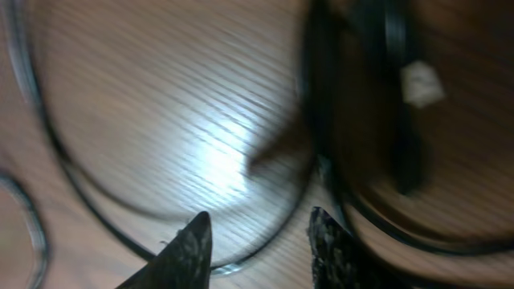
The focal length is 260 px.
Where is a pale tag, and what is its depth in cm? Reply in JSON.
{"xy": [422, 83], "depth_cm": 8.8}
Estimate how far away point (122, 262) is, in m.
0.155
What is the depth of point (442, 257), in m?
0.108
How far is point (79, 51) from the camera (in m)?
0.113
